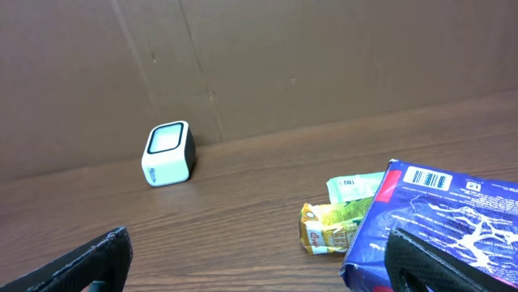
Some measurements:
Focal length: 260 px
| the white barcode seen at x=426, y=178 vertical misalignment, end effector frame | down by 0.045 m |
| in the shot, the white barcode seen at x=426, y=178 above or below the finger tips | above |
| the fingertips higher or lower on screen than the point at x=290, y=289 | higher |
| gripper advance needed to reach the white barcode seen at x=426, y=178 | 0.116 m |
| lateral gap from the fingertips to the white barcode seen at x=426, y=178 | right by 0.142 m |
